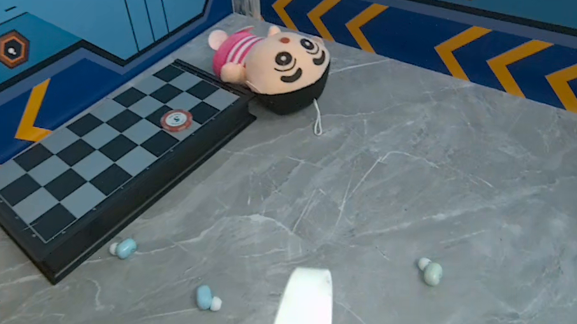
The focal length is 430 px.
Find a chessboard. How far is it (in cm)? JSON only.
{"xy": [62, 197], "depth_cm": 46.3}
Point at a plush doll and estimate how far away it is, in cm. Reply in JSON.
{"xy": [279, 65], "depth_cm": 54.9}
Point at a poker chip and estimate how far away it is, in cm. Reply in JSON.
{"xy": [177, 120], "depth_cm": 54.4}
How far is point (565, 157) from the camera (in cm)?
51.7
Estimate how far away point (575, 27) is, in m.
0.584
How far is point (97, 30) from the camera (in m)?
0.651
